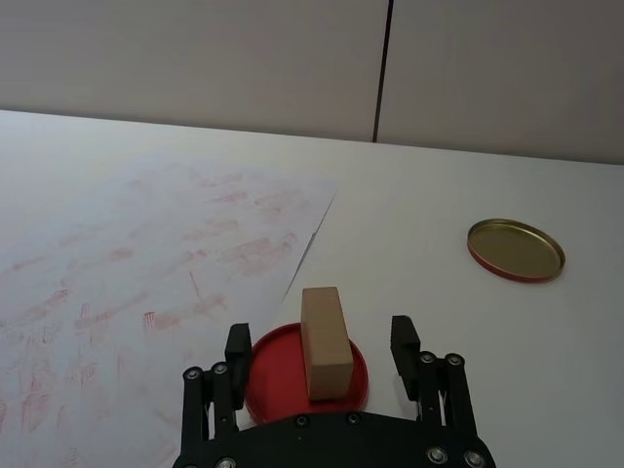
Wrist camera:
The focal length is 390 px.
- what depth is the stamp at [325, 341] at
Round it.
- 17 centimeters
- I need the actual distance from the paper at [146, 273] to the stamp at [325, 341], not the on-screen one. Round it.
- 15 centimeters
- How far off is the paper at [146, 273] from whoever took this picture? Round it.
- 26 centimeters
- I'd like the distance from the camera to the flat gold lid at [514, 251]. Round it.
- 28 centimeters
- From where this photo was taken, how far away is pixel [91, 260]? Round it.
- 27 centimeters
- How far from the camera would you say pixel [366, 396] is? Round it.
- 19 centimeters
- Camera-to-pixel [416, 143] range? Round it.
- 42 centimeters
